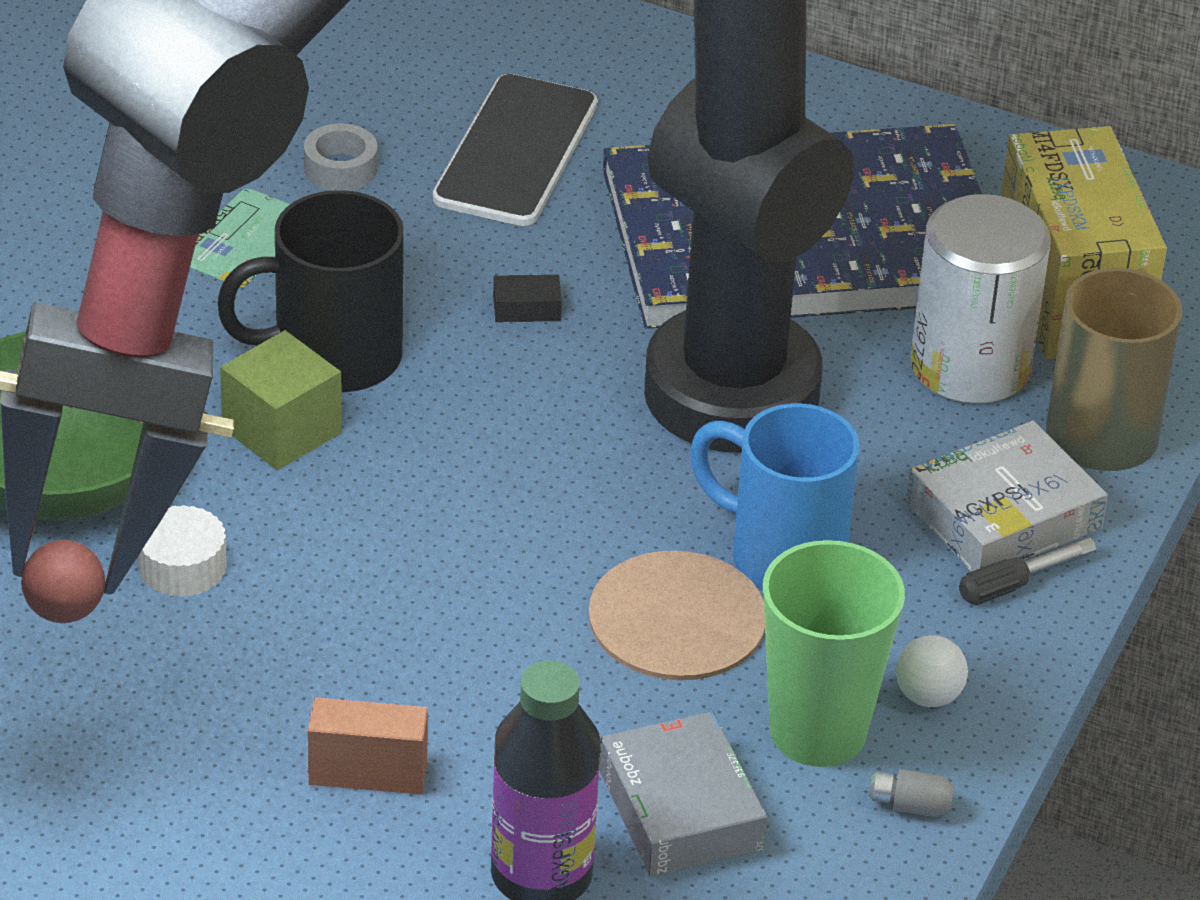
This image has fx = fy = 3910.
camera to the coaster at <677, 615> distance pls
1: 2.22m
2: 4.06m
1
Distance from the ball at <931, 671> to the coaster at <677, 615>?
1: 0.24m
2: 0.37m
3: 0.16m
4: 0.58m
3
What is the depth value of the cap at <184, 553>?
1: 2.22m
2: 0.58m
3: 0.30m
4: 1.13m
1
